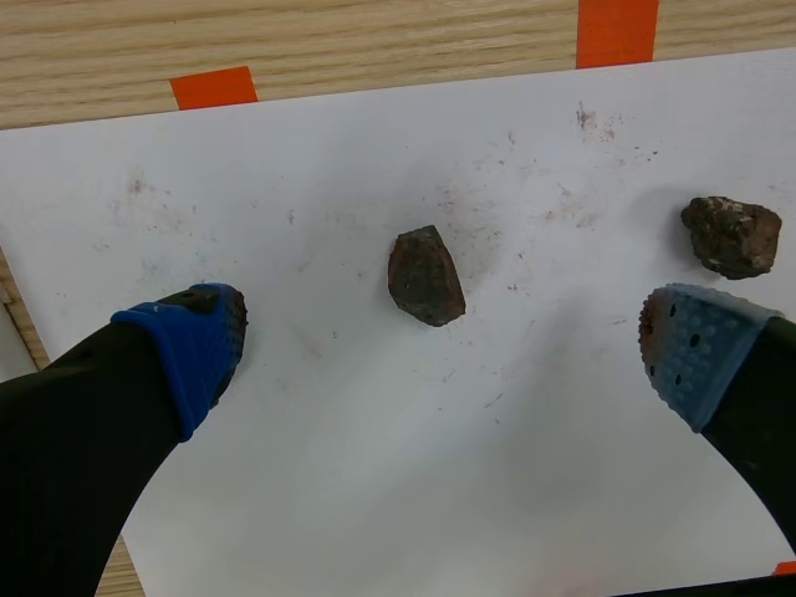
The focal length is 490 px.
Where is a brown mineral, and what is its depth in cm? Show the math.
Position in the image: (424, 285)
Edge pixels: (407, 233), (437, 326)
Apparent size = √((437 − 407)² + (326 − 233)²) = 98 px
Real size ≈ 2.6 cm
Distance from the camera = focal length × real size / apparent size = 490 × 2.6 / 98 = 13.0 cm
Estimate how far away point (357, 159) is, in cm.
13.3
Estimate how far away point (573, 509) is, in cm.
19.0
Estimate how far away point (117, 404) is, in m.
0.075
